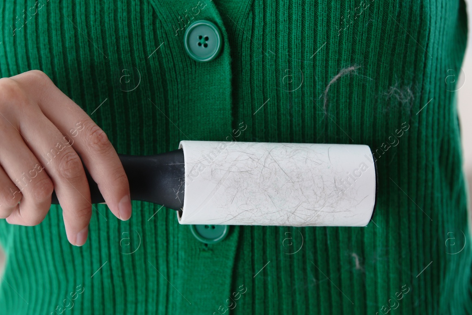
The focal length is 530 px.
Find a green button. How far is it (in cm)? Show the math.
Position in the image: (203, 40)
Edge pixels: (198, 20), (207, 60)
Size in the image = sqrt((207 - 198)^2 + (60 - 20)^2) = 41 px
Actual size: about 2.3 cm
Depth = focal length * actual size / size in the image = 530 * 2.3 / 41 = 29.7 cm
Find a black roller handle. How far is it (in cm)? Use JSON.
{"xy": [142, 180], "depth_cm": 28.0}
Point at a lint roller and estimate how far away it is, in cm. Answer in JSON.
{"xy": [255, 183], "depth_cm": 27.9}
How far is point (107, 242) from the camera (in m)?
0.323
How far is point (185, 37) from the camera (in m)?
0.297
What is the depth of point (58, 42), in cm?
30.5
